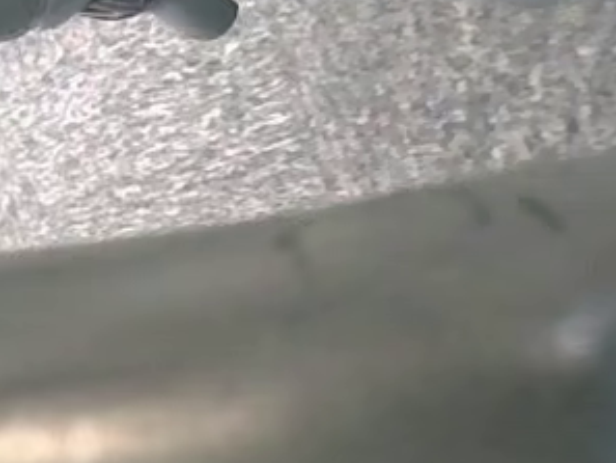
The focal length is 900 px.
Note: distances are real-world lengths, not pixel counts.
distance pixel column 312, row 135 to pixel column 432, row 152:
131 millimeters
pixel column 432, row 152 camera distance:
759 millimeters
extra camera distance pixel column 152, row 73 compared to pixel column 349, row 28:
168 millimeters
less depth (pixel column 496, row 135 vs pixel column 312, row 135):
pixel column 496, row 135
direct distance pixel column 152, row 73–pixel column 554, row 119:
460 millimeters
depth of pixel column 554, row 119:
687 millimeters
measured depth of pixel column 378, row 90:
785 millimeters
